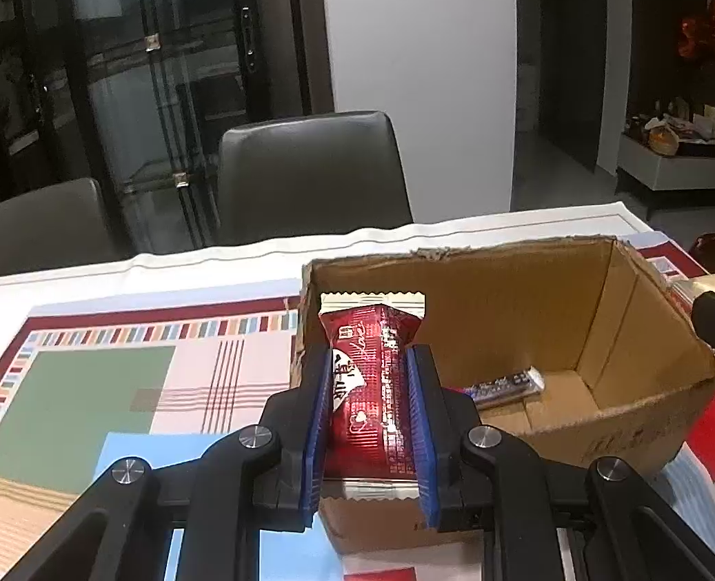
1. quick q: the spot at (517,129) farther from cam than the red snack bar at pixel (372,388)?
Yes.
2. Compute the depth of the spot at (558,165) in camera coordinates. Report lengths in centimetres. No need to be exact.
It's 264 cm away.
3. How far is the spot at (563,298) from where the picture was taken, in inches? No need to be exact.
12 in or so.
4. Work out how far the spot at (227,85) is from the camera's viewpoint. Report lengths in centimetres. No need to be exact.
Roughly 123 cm from the viewpoint.
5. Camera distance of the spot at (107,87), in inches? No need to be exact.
46 in, roughly.
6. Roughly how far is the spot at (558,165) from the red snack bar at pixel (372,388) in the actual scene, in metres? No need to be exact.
It's about 3.02 m.
